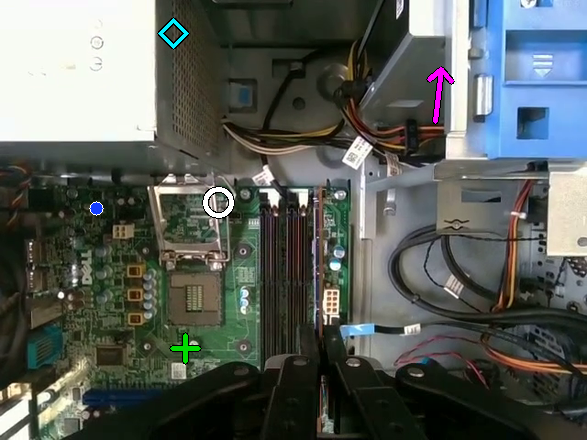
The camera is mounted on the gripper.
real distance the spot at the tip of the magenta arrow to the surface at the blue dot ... 25.2 centimeters
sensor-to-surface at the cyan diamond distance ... 15.0 centimeters
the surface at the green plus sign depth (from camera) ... 28.2 centimeters
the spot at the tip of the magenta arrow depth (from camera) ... 16.0 centimeters
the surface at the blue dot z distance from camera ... 27.6 centimeters
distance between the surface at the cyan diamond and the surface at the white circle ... 13.5 centimeters
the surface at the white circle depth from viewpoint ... 26.9 centimeters
